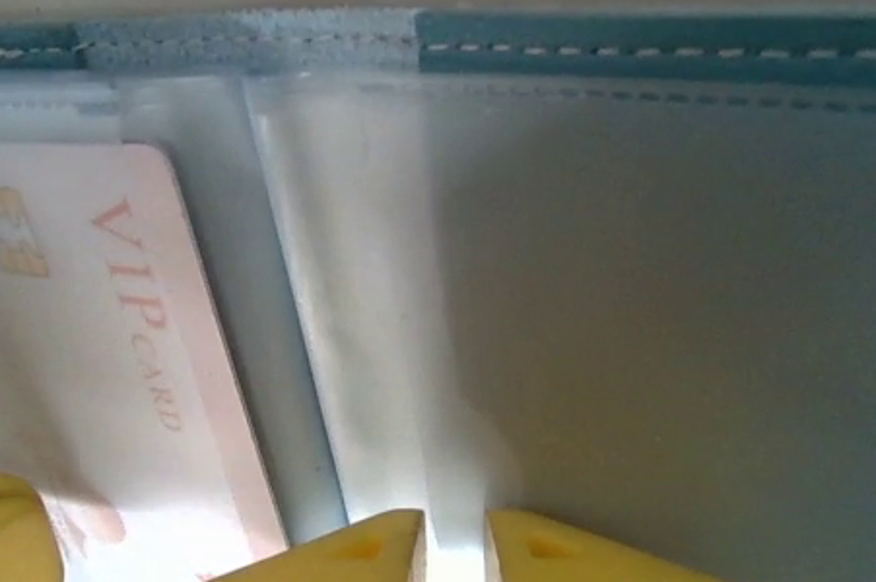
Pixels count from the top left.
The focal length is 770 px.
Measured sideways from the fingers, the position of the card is 0.055 m left.
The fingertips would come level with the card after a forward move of 0.022 m.
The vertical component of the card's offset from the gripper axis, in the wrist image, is 0.027 m up.
